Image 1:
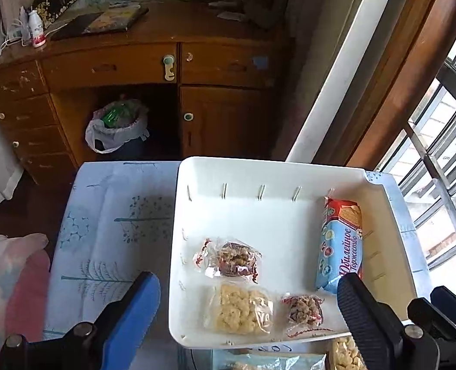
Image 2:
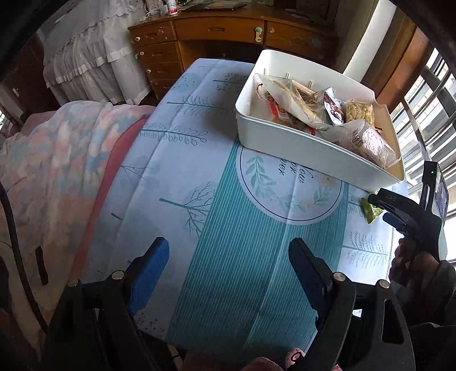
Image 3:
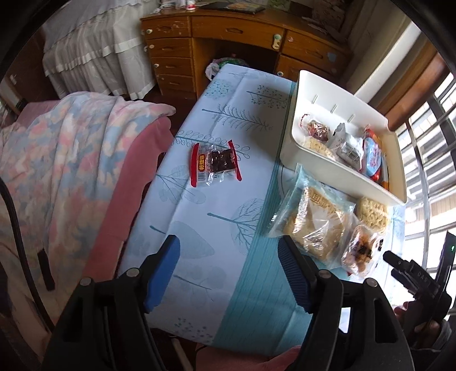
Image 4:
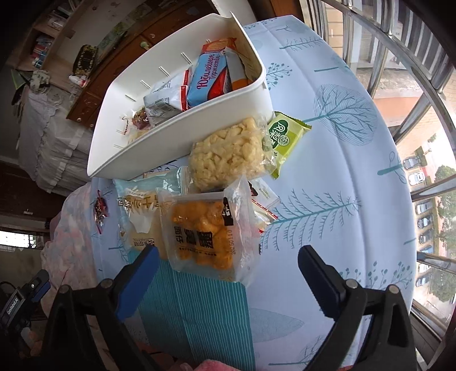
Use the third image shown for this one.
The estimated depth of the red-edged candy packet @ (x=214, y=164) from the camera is 303 millimetres.
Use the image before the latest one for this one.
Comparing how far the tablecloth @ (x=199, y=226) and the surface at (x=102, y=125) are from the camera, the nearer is the tablecloth @ (x=199, y=226).
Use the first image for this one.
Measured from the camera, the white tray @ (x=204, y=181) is 403 millimetres away.
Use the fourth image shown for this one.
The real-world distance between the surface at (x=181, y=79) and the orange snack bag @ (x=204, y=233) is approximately 239 millimetres.
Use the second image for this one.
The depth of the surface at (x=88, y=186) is 420 millimetres.
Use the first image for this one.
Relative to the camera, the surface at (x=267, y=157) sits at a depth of 1016 millimetres.
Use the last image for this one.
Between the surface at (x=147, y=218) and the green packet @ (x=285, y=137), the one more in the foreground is the green packet @ (x=285, y=137).
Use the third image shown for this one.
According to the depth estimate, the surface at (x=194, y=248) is 274 millimetres from the camera.
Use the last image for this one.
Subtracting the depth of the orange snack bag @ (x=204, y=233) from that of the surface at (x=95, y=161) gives 91 millimetres.
